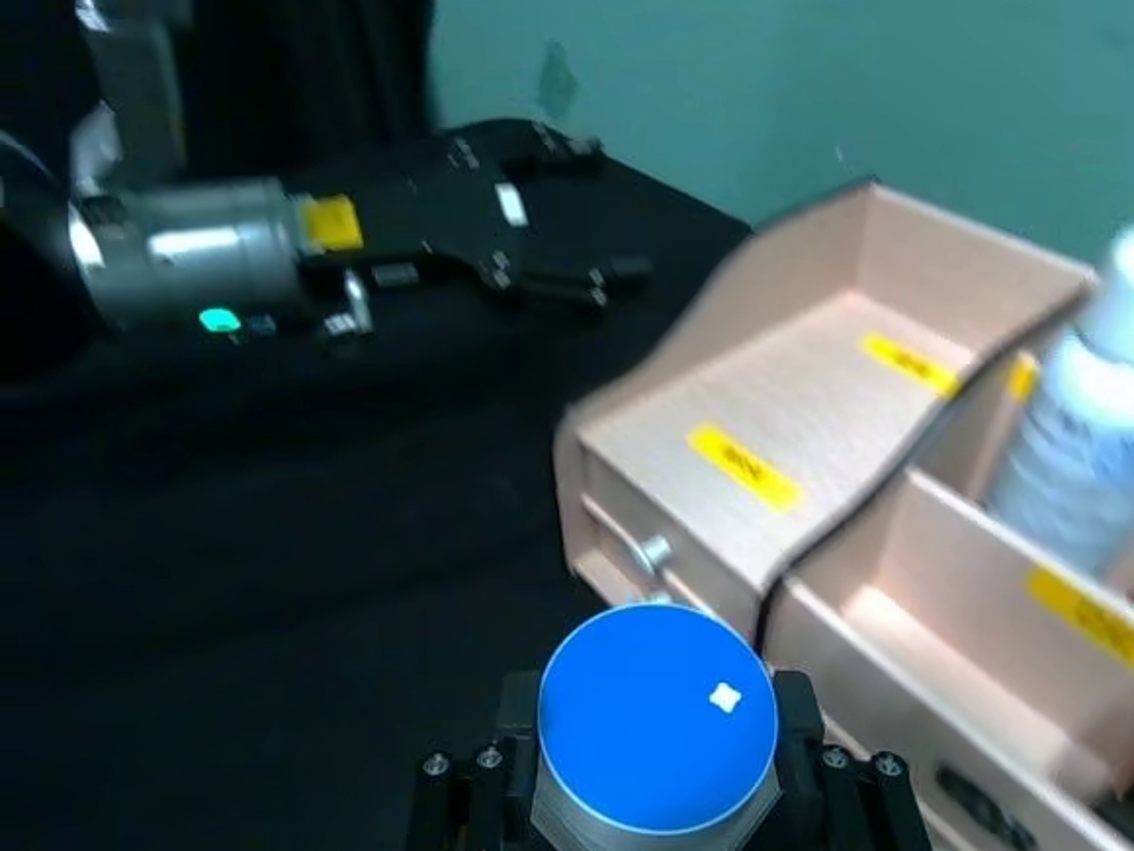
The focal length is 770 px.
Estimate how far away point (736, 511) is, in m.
0.278
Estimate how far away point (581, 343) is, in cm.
50.2
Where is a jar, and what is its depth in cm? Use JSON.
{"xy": [659, 722], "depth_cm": 15.2}
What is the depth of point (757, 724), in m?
0.152
